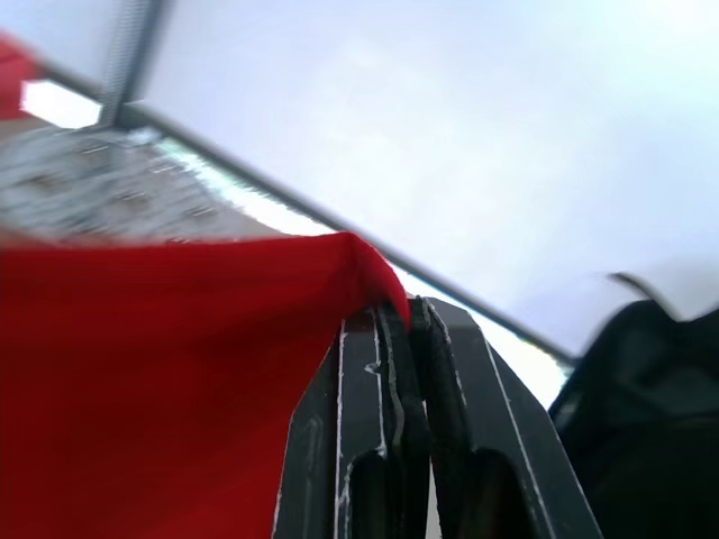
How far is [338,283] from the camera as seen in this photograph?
0.096 metres

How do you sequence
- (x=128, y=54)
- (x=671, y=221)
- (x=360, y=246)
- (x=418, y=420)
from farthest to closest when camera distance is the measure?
(x=671, y=221) → (x=128, y=54) → (x=360, y=246) → (x=418, y=420)

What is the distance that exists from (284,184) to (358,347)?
0.667m

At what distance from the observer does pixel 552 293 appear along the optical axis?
2.743 ft

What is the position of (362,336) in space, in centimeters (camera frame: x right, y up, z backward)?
(0.1, -1.2, -7.6)

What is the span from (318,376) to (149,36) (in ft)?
2.181

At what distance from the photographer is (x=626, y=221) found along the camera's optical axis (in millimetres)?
752

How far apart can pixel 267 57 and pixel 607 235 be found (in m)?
0.631

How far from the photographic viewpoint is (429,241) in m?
0.774

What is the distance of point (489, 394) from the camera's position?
6.4 cm

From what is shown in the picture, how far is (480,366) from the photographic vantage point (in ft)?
0.224

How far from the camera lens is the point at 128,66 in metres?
0.593

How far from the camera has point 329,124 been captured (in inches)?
26.08

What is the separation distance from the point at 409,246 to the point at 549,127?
29.3cm

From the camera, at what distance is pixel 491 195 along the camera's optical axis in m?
0.728

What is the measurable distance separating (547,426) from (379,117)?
646 millimetres

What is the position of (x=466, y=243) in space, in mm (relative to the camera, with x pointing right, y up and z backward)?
(191, 44, -776)

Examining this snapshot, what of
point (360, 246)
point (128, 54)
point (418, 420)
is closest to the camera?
point (418, 420)

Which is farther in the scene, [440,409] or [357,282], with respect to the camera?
[357,282]

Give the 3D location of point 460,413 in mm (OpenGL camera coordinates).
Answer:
(14, -20, -62)

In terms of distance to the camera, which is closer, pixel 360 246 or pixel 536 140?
pixel 360 246

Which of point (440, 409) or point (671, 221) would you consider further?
point (671, 221)
